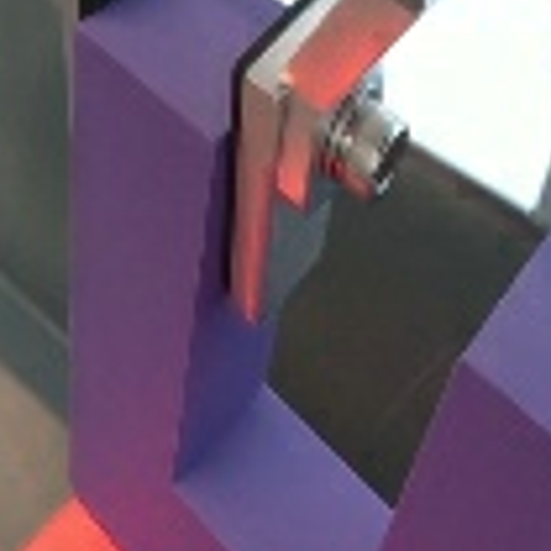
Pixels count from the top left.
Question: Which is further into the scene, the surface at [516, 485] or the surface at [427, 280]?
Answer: surface at [427, 280]

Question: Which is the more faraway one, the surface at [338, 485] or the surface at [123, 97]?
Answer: surface at [338, 485]

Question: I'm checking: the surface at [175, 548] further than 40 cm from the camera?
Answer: no

